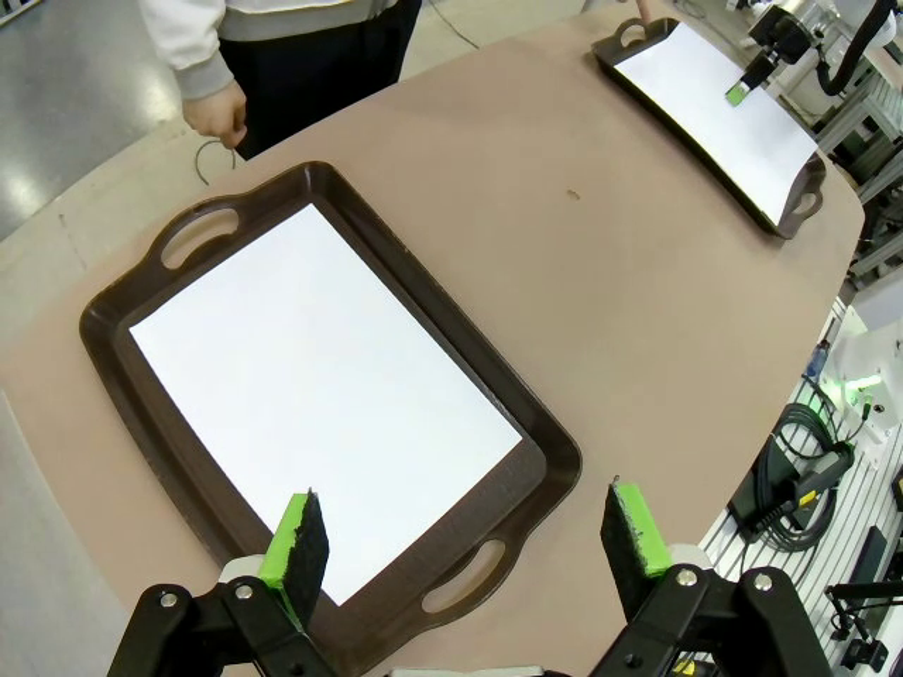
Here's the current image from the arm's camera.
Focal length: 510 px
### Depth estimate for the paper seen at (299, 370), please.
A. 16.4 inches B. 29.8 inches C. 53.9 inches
A

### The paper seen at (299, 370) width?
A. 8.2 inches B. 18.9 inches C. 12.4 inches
A

